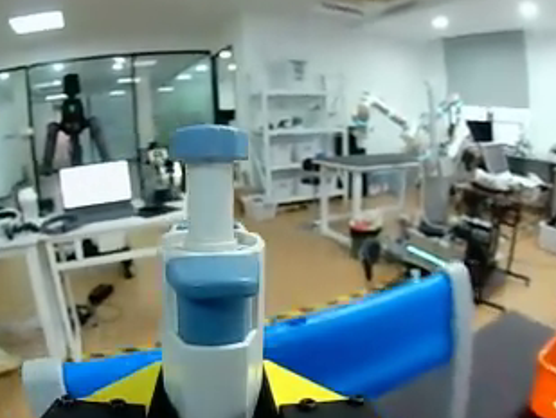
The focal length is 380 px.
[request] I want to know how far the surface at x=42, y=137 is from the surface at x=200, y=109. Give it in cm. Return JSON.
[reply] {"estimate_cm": 249}
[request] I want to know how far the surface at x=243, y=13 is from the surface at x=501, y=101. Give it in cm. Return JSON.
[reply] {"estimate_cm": 394}
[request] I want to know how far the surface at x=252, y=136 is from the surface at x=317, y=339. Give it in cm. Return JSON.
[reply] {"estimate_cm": 473}
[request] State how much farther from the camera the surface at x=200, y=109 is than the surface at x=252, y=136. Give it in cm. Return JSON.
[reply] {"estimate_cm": 96}
